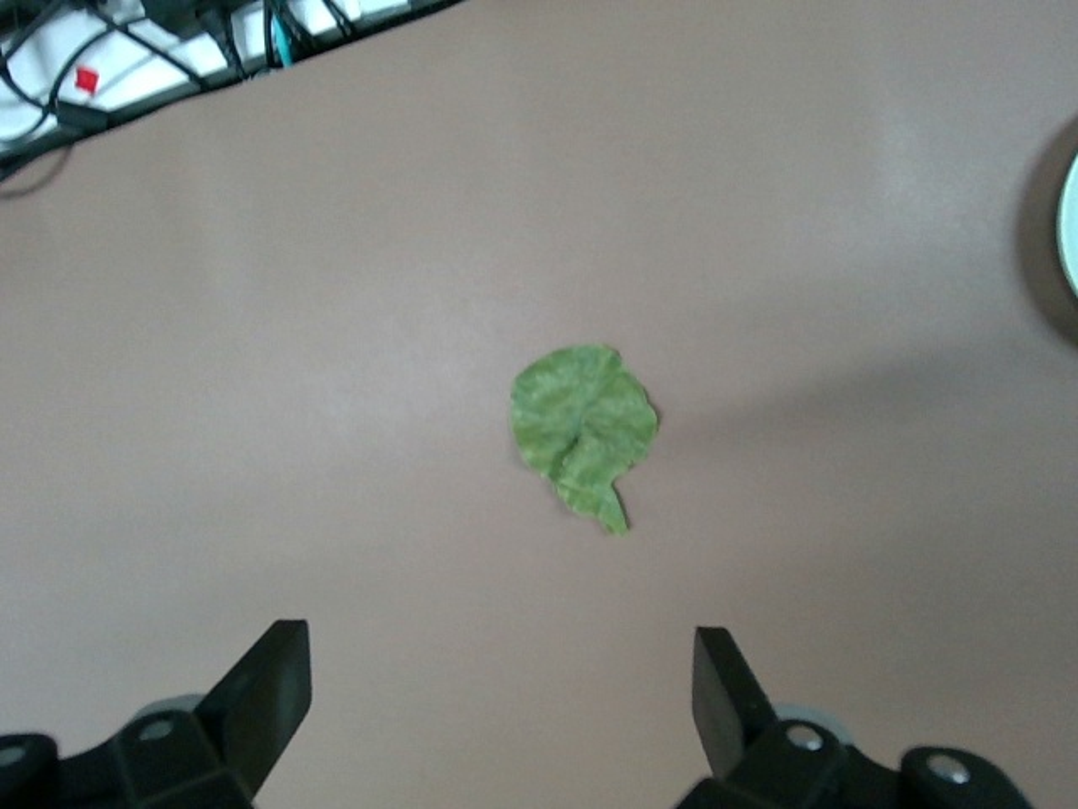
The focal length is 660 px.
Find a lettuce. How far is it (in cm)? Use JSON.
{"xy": [581, 430], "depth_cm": 50.2}
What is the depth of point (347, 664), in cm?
55.2
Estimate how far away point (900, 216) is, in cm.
46.9
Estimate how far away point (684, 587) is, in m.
0.513
